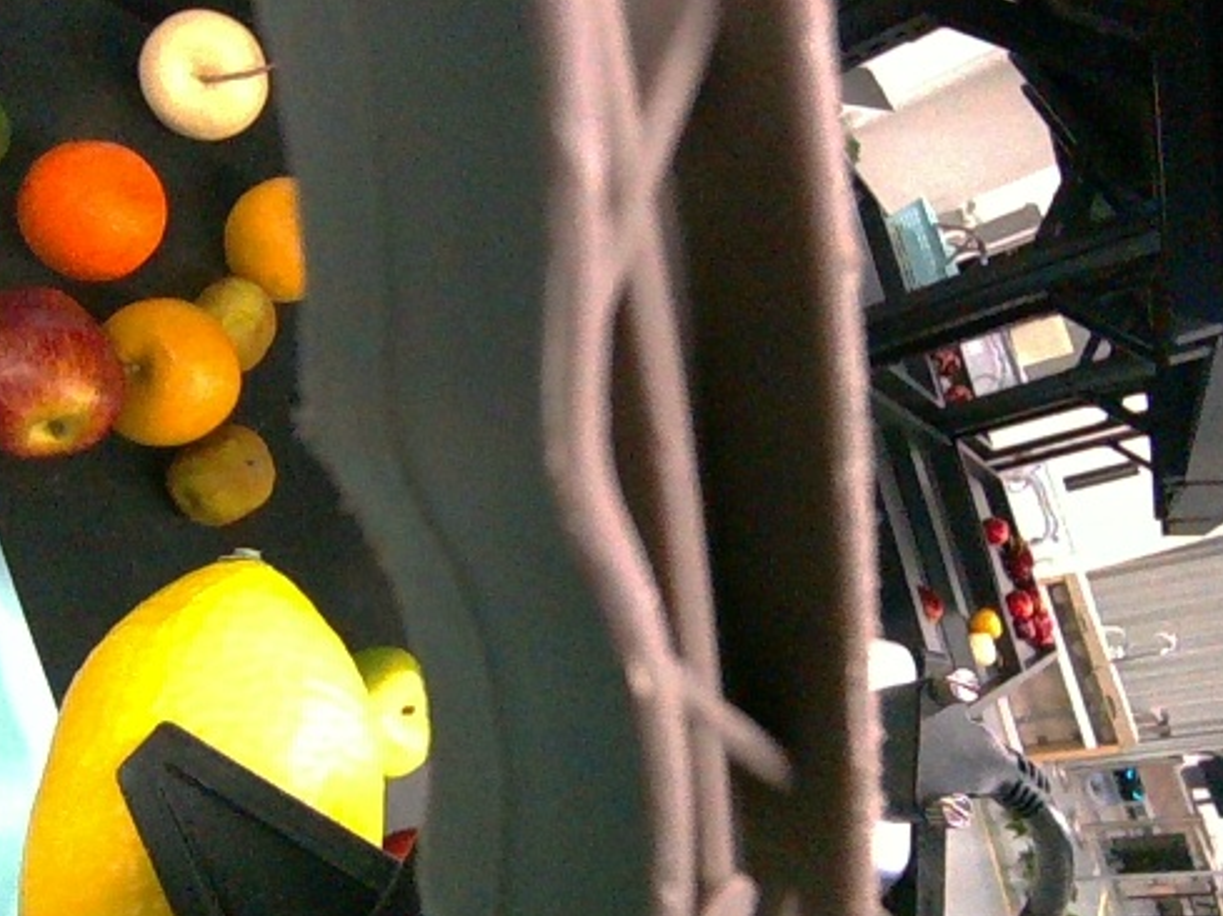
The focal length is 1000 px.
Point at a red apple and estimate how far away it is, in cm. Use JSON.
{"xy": [41, 371], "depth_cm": 45.8}
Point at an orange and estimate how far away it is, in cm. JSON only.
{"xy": [91, 201], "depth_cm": 51.8}
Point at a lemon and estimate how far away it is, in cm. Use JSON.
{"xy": [236, 616], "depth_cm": 14.3}
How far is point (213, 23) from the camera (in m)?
0.621
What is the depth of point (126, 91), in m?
0.635
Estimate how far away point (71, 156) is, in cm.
52.0
